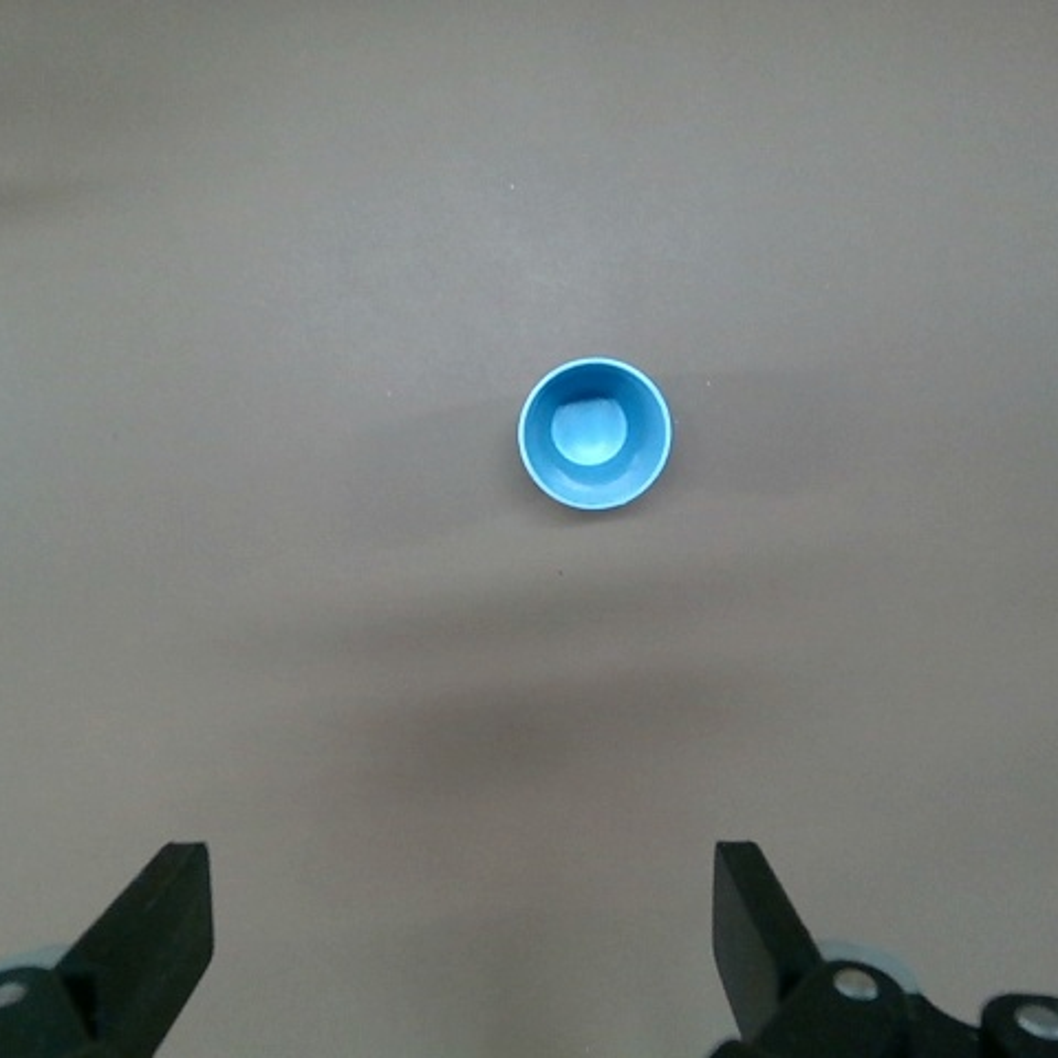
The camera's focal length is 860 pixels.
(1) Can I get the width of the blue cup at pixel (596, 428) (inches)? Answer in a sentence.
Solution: The width of the blue cup at pixel (596, 428) is 3.7 in.
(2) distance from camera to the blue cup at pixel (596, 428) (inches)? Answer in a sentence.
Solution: The range from the camera to the blue cup at pixel (596, 428) is 21.8 in.
